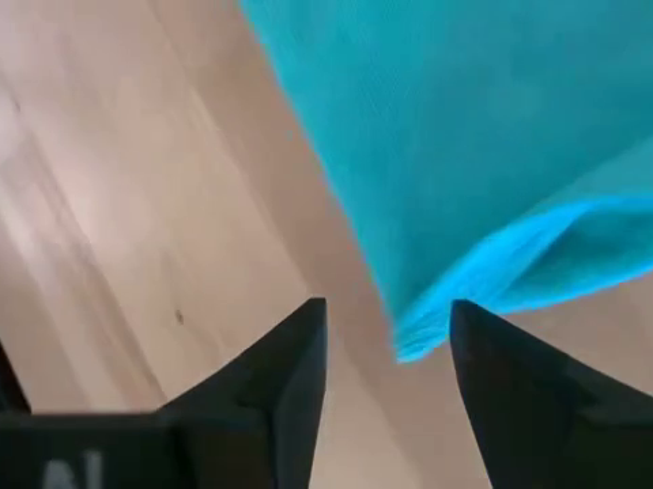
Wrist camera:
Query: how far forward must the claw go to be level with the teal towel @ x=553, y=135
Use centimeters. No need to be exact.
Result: 4 centimeters
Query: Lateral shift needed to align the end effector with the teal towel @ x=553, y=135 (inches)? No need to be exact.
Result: 2 inches right
